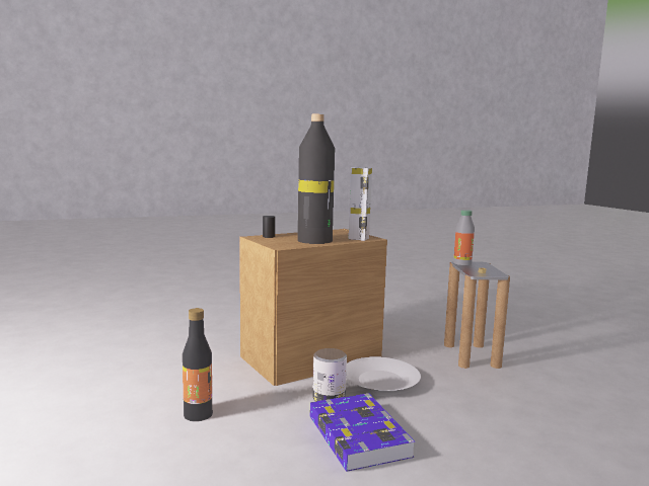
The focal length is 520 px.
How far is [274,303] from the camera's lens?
1207mm

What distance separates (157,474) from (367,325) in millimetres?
641

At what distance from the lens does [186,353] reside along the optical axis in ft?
3.473

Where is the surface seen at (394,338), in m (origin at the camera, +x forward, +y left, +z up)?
(1.572, -0.213, -0.289)

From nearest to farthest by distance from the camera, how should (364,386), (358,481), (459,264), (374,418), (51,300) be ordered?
(358,481), (374,418), (364,386), (459,264), (51,300)

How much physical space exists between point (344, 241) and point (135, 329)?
73.7 cm

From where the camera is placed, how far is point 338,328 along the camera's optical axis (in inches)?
51.82

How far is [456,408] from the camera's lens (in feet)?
3.804

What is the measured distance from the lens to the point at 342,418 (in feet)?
3.412

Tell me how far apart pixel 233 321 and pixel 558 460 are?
1.032m

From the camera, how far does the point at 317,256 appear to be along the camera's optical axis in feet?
4.089

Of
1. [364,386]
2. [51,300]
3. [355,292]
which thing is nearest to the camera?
[364,386]

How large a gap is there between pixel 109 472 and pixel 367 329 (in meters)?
0.694

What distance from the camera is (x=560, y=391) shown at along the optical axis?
1.255 m

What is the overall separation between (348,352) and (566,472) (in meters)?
0.569

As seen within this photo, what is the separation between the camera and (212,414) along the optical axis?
1.107 metres

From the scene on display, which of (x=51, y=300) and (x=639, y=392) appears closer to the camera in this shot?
(x=639, y=392)

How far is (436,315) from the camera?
180.1 centimetres

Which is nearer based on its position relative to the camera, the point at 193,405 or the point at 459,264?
the point at 193,405

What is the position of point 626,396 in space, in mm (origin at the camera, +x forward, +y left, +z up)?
(1238, -717, -365)

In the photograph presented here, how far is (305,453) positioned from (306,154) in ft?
2.167

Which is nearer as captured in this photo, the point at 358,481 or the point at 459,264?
the point at 358,481

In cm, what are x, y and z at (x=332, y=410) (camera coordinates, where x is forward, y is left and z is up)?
(107.1, -1.6, -34.5)
